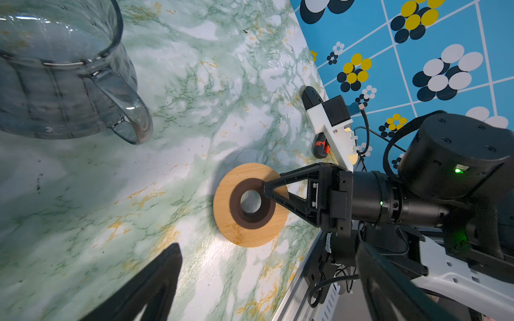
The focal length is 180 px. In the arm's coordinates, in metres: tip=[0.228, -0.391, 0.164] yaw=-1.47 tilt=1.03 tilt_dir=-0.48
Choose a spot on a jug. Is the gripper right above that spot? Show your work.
Jug: at (68, 81)
Going straight down, the gripper lands at: (174, 233)
Gap right in the picture ~ -0.098 m
Gap up in the picture ~ 0.089 m
Picture right, in the arm's axes = (cos(yaw), sin(yaw)) = (cos(-1.47), sin(-1.47)) = (0.101, -0.995)
Picture up, in the arm's axes = (-sin(yaw), cos(yaw)) = (0.995, 0.101)
Move = gap right * picture right + gap up * picture up = -0.098 * (0.101, -0.995) + 0.089 * (0.995, 0.101) = (0.079, 0.106) m
New position = tip + move = (0.228, -0.391) + (0.079, 0.106) = (0.307, -0.285) m
Distance to move = sqrt(0.079**2 + 0.106**2) = 0.132 m
Lined up (within 0.02 m)? 0.132 >= 0.02, so no
